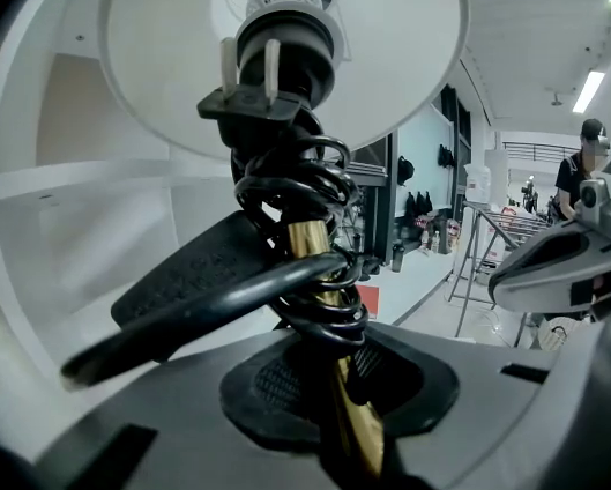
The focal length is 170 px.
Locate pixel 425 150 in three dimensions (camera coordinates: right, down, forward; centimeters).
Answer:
(122.0, -97.4, 139.2)

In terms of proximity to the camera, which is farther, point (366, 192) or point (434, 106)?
point (434, 106)

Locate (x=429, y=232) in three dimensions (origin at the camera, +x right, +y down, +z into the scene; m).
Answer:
(1.275, -0.113, 1.536)

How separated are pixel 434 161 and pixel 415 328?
5.854 feet

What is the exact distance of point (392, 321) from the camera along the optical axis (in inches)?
42.12

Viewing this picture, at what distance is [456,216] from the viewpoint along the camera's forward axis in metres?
2.024

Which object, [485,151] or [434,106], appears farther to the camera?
[485,151]

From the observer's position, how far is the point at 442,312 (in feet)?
3.836

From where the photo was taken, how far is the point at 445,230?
1402mm

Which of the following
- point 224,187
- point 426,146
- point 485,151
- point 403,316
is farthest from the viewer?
point 485,151

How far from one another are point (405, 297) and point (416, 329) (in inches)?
10.34

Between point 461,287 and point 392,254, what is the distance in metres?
1.040

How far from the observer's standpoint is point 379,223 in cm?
125.1

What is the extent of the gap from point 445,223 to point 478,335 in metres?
1.073

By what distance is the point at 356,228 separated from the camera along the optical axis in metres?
1.445

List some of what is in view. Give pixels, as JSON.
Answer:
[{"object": "gold stem", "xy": [307, 239]}, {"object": "cord coil", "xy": [330, 333]}]

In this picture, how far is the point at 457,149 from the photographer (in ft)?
5.376

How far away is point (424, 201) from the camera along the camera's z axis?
148.5 cm
